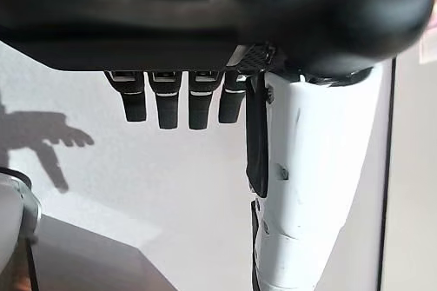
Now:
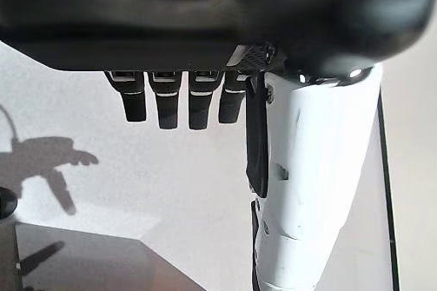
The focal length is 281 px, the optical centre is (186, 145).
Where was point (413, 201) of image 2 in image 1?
[422, 260]
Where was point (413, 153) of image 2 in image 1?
[430, 211]
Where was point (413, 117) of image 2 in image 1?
[435, 175]
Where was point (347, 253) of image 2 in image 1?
out of view
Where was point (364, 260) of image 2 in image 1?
out of view
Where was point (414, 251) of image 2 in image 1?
out of view
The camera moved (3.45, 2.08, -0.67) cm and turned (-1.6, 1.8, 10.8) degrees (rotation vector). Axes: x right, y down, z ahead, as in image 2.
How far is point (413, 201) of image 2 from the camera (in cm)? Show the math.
Same point in image 1: (422, 260)
Lens distortion: small
Corrected for the turn = (422, 260) rotated by (1.6, -1.8, -10.8) degrees = (421, 205)
Shift in x = 421 - 413 = 8 px, too small to triangulate
Depth by eye ≈ 133.7 cm
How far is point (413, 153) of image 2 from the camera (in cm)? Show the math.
Same point in image 1: (430, 211)
Lens distortion: small
Corrected for the turn = (430, 211) rotated by (1.6, -1.8, -10.8) degrees = (421, 157)
Shift in x = 421 - 413 = 8 px, too small to triangulate
Depth by eye ≈ 136.3 cm
